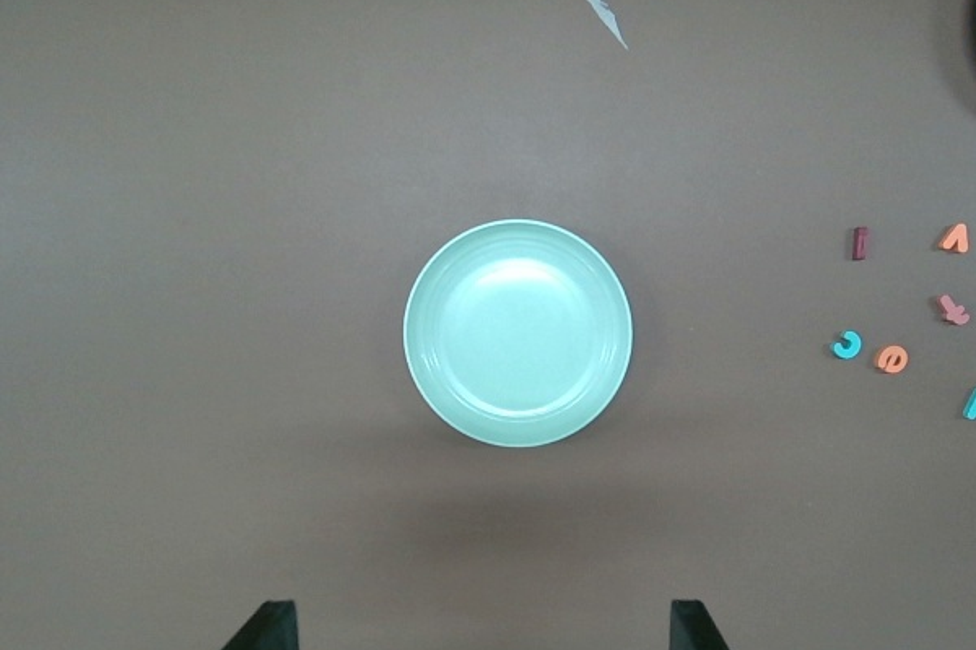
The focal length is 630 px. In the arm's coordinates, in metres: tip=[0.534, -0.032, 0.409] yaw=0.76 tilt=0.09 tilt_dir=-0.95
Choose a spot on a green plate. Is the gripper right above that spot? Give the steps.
Green plate: at (518, 320)
Spot straight below the gripper: (519, 364)
Gap right in the image ~ 0.000 m
Gap up in the image ~ 0.039 m
Image right, in the arm's axes = (cos(yaw), sin(yaw)) = (cos(0.76), sin(0.76)) = (0.725, 0.689)
Image up, in the arm's axes = (-sin(yaw), cos(yaw)) = (-0.689, 0.725)
Move = gap right * image right + gap up * image up = 0.000 * (0.725, 0.689) + 0.039 * (-0.689, 0.725) = (-0.027, 0.028) m
Target = tip + move = (0.534, -0.032) + (-0.027, 0.028) = (0.507, -0.004) m
Length of the move = sqrt((-0.027)**2 + 0.028**2) = 0.039 m
Lined up (within 0.02 m)? 0.039 >= 0.02, so no
